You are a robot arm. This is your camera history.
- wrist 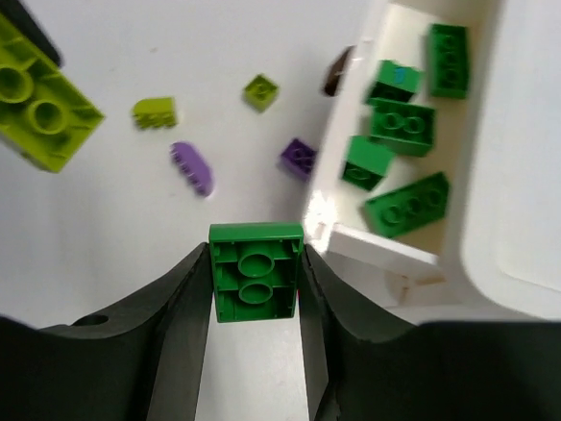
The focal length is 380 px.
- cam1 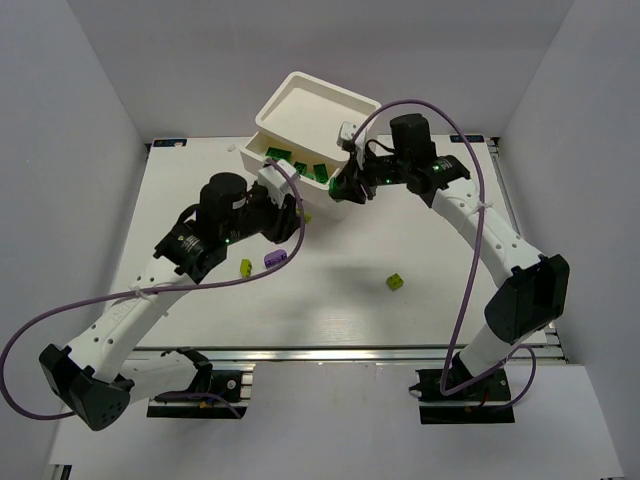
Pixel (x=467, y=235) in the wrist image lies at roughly 18 cm from the camera.
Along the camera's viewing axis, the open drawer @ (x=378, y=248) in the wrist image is 20 cm out.
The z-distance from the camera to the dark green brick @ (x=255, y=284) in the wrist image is 14 cm.
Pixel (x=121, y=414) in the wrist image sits 6 cm from the camera.
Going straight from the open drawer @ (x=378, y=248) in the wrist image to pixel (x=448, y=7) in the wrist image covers 24 cm.
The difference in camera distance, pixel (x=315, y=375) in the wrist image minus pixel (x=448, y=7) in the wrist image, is -23 cm.
